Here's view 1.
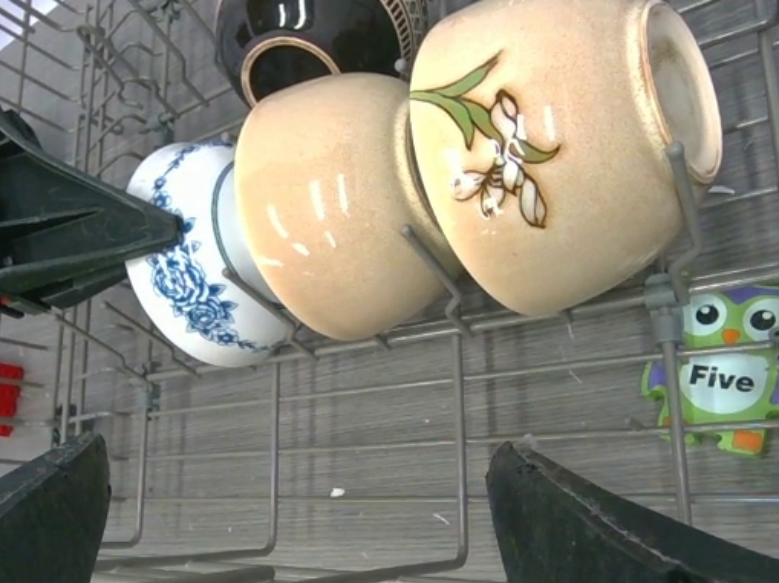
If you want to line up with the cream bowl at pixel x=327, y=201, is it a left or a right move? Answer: Right, no doubt.
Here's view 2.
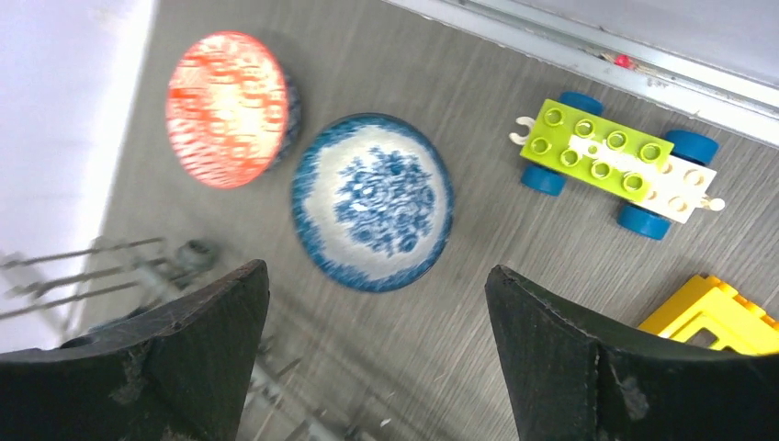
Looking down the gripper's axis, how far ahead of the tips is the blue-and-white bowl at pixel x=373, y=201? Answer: Around 133 millimetres to go.
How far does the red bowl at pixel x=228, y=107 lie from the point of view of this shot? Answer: The camera is 350 millimetres from the red bowl at pixel x=228, y=107.
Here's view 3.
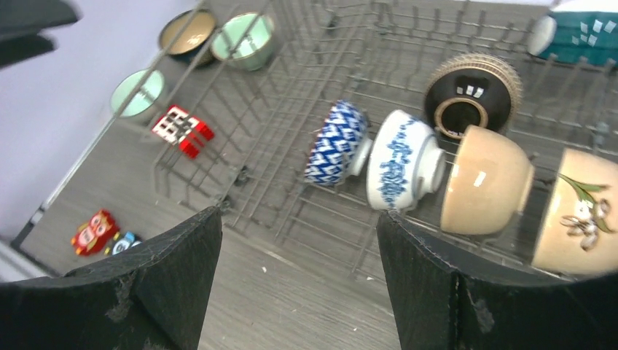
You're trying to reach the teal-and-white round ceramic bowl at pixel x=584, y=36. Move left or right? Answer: That's right.
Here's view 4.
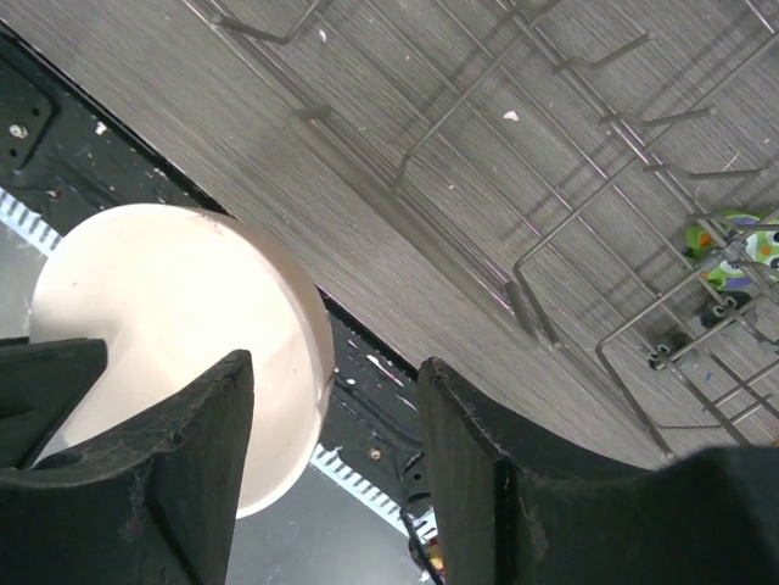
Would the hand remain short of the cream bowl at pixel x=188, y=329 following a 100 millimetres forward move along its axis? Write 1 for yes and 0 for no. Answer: 0
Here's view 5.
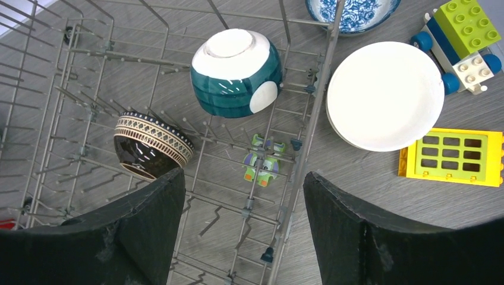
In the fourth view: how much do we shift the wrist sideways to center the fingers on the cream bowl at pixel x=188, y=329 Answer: Just about 63 millimetres left.
